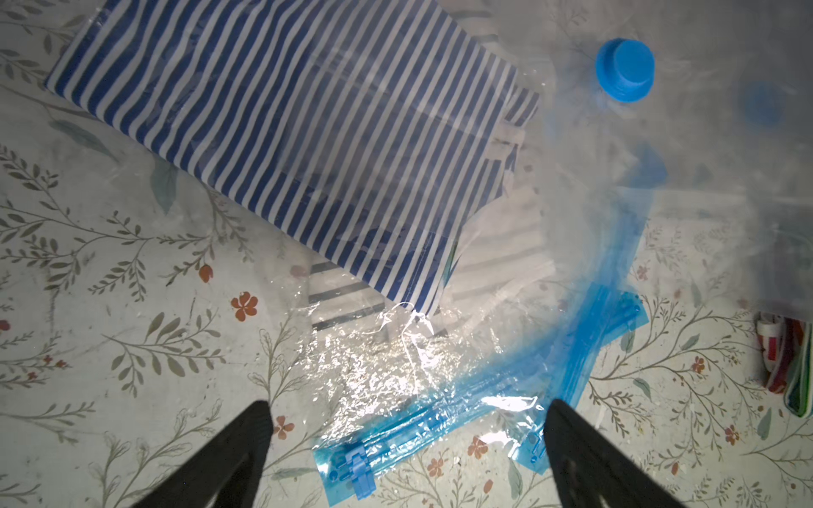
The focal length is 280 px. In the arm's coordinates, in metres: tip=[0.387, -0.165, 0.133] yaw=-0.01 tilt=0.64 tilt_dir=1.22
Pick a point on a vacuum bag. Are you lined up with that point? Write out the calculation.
Vacuum bag: at (374, 365)
Spot straight below the gripper: (367, 348)
Gap right in the image ≈ 0.005 m
Gap up in the image ≈ -0.012 m
Image right, in the arm's axes = (cos(yaw), sin(yaw)) = (cos(-0.01), sin(-0.01)) = (1.000, -0.010)
Image up, in the arm's axes = (-sin(yaw), cos(yaw)) = (0.010, 1.000)
Move = gap right × image right + gap up × image up = 0.005 × (1.000, -0.010) + (-0.012) × (0.010, 1.000) = (0.005, -0.012) m
Goal = tip + move = (0.387, -0.165) + (0.005, -0.012) = (0.392, -0.177) m
Length of the move = √(0.005² + (-0.012)²) = 0.013 m
Lined up (within 0.02 m)? 0.013 < 0.02, so yes
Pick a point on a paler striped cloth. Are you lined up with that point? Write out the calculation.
Paler striped cloth: at (496, 251)
Spot straight below the gripper: (367, 348)
Gap right in the image ≈ 0.105 m
Gap up in the image ≈ 0.069 m
Image right, in the arm's axes = (cos(yaw), sin(yaw)) = (cos(-0.01), sin(-0.01)) = (1.000, -0.010)
Image up, in the arm's axes = (-sin(yaw), cos(yaw)) = (0.010, 1.000)
Move = gap right × image right + gap up × image up = 0.105 × (1.000, -0.010) + 0.069 × (0.010, 1.000) = (0.106, 0.068) m
Goal = tip + move = (0.387, -0.165) + (0.106, 0.068) = (0.493, -0.097) m
Length of the move = √(0.106² + 0.068²) = 0.126 m
Lined up (within 0.02 m)? 0.126 ≥ 0.02, so no
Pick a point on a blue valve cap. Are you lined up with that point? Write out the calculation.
Blue valve cap: at (625, 70)
Spot straight below the gripper: (367, 348)
Gap right in the image ≈ 0.223 m
Gap up in the image ≈ 0.222 m
Image right, in the arm's axes = (cos(yaw), sin(yaw)) = (cos(-0.01), sin(-0.01)) = (1.000, -0.010)
Image up, in the arm's axes = (-sin(yaw), cos(yaw)) = (0.010, 1.000)
Move = gap right × image right + gap up × image up = 0.223 × (1.000, -0.010) + 0.222 × (0.010, 1.000) = (0.225, 0.220) m
Goal = tip + move = (0.387, -0.165) + (0.225, 0.220) = (0.612, 0.055) m
Length of the move = √(0.225² + 0.220²) = 0.315 m
Lined up (within 0.02 m)? 0.315 ≥ 0.02, so no
